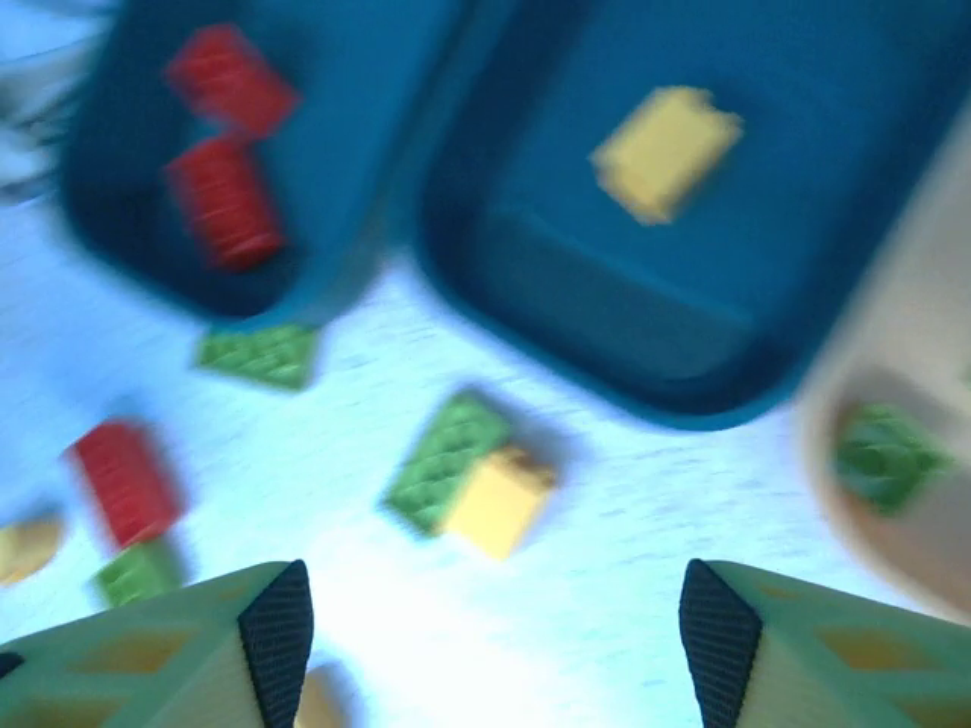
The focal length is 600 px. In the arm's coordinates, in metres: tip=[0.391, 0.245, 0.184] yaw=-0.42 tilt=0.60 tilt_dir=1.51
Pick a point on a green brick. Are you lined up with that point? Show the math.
Green brick: pixel (883, 452)
Going straight down, the gripper lands at: (589, 486)
Error right in the picture: about 0.108 m
Error up in the picture: about 0.015 m
Picture right, in the arm's axes = (cos(yaw), sin(yaw)) = (cos(-0.42), sin(-0.42)) = (0.913, -0.408)
Picture up, in the arm's axes = (-sin(yaw), cos(yaw)) = (0.408, 0.913)
Move = error right * picture right + error up * picture up = 0.108 * (0.913, -0.408) + 0.015 * (0.408, 0.913) = (0.105, -0.030) m
New position = tip + move = (0.391, 0.245) + (0.105, -0.030) = (0.496, 0.215) m
Distance to move = sqrt(0.105^2 + (-0.030)^2) = 0.109 m
Lined up (within 0.02 m)? 0.109 >= 0.02, so no
